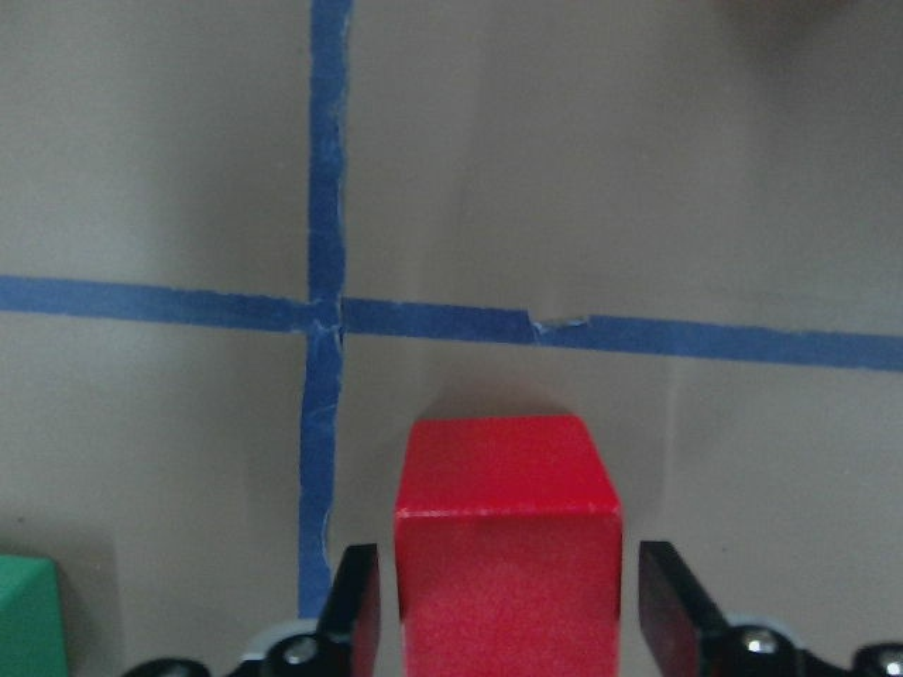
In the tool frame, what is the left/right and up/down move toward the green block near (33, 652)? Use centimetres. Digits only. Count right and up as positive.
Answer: [-13.6, -3.6]
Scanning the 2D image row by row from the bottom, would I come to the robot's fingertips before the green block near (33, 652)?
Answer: no
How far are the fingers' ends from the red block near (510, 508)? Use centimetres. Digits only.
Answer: 3.2
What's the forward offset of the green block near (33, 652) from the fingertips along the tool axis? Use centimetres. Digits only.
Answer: 2.4
